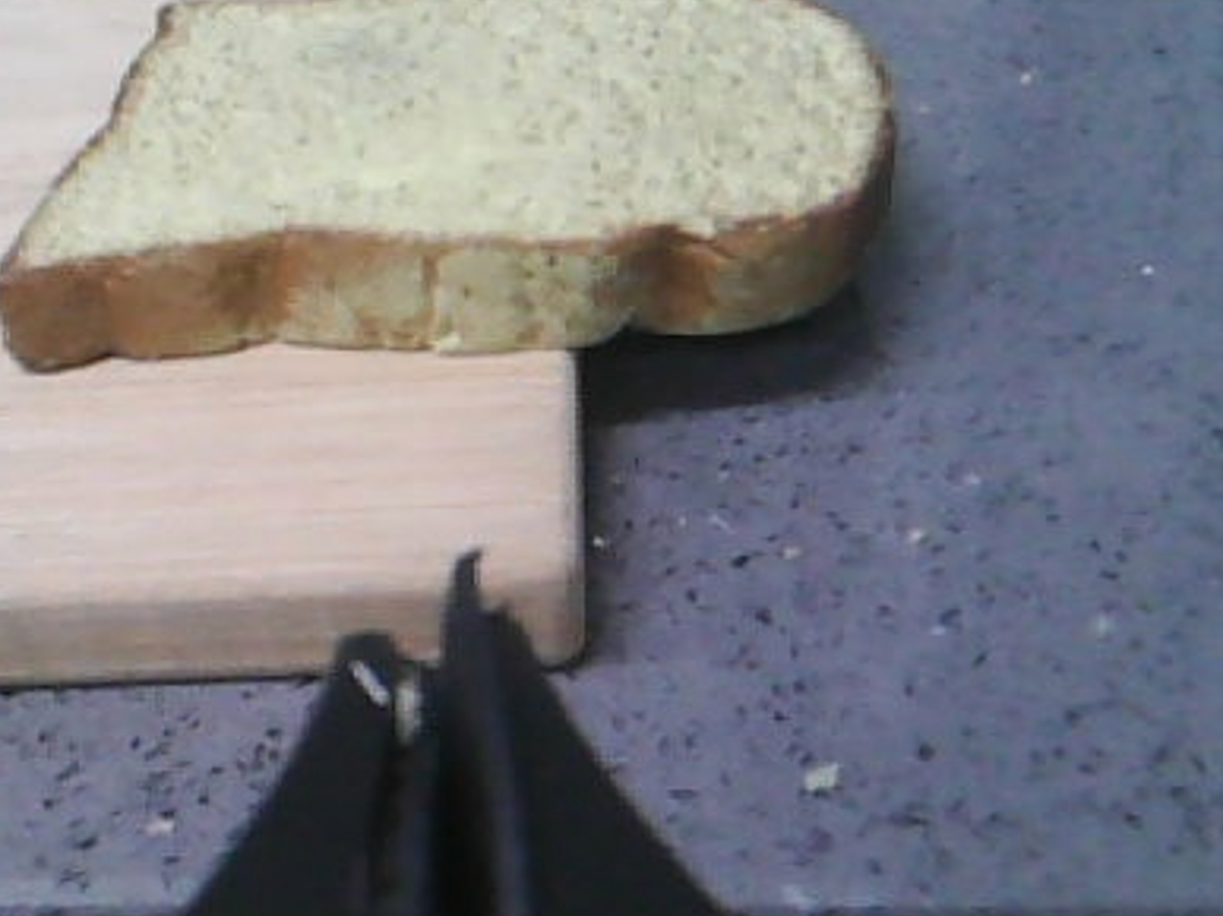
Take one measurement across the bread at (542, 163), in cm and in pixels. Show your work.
Physical size ≈ 14.2 cm
Endpoints: (56, 184), (893, 149)
Size in the image = √((893 − 56)² + (184 − 149)²) = 838 px
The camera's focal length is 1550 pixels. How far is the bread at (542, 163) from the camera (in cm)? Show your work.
Distance = focal length × physical size ÷ size in the image = 1550 × 14.2 ÷ 838 = 26.3 cm
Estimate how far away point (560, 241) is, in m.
0.238
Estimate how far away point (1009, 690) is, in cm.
19.5
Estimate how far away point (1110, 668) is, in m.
0.196
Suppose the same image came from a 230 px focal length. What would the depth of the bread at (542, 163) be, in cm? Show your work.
Distance = focal length × physical size ÷ size in the image = 230 × 14.2 ÷ 838 = 3.9 cm
